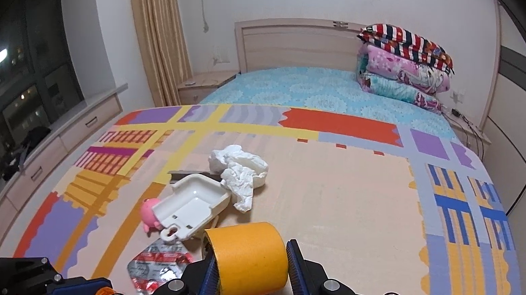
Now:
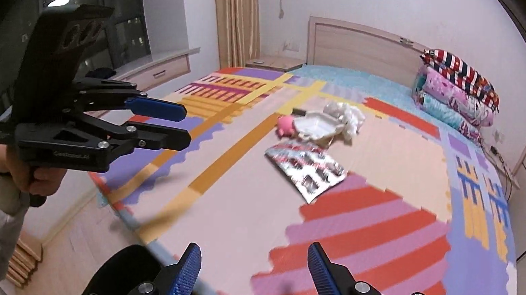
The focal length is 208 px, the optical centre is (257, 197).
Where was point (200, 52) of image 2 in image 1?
[128, 87]
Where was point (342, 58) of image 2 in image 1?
[276, 58]
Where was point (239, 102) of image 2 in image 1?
[119, 173]
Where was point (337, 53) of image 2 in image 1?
[270, 54]
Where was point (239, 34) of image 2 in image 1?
[165, 59]
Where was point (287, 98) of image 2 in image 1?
[173, 151]
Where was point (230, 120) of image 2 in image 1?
[105, 209]
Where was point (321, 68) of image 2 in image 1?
[254, 74]
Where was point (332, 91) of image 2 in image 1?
[237, 116]
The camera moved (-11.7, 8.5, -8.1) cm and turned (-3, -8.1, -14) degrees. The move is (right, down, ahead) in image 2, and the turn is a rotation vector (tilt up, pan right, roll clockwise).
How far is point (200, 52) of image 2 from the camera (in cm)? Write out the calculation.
Match in image 1: (128, 87)
Lens distortion: too large to triangulate
Estimated depth ≈ 140.6 cm
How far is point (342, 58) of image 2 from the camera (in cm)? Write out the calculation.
Match in image 1: (276, 58)
Lens distortion: too large to triangulate
Estimated depth ≈ 147.3 cm
